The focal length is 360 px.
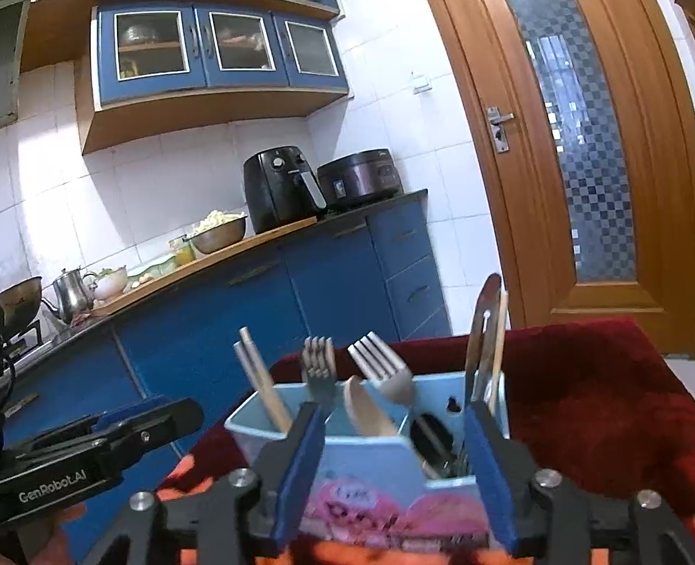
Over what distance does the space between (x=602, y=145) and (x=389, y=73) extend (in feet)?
2.97

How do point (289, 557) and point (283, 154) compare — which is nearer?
point (289, 557)

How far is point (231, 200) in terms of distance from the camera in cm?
136.8

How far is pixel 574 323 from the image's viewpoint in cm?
41.1

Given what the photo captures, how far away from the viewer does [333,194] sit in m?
1.39

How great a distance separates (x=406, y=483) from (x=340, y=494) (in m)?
0.05

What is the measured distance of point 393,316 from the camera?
1.28 meters

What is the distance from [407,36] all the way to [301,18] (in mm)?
466

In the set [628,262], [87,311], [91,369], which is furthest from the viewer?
[628,262]

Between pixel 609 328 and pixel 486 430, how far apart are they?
0.40 m

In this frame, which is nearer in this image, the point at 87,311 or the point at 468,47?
the point at 87,311

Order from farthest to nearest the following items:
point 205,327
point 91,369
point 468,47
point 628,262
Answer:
point 468,47
point 628,262
point 205,327
point 91,369

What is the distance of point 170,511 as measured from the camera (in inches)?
2.66

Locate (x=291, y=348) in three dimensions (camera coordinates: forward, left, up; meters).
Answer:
(0.922, 0.148, -0.171)

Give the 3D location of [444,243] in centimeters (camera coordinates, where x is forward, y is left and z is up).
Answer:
(148.3, -41.0, 17.2)

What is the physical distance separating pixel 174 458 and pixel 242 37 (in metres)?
1.33

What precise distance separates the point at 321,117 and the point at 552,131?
3.500 ft

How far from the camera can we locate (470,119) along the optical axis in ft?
3.99

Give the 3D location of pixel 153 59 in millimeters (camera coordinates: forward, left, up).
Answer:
(814, 611, 690)

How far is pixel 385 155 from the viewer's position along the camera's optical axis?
1361mm

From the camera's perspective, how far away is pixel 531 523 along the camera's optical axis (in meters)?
0.06

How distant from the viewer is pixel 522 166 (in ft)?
3.81
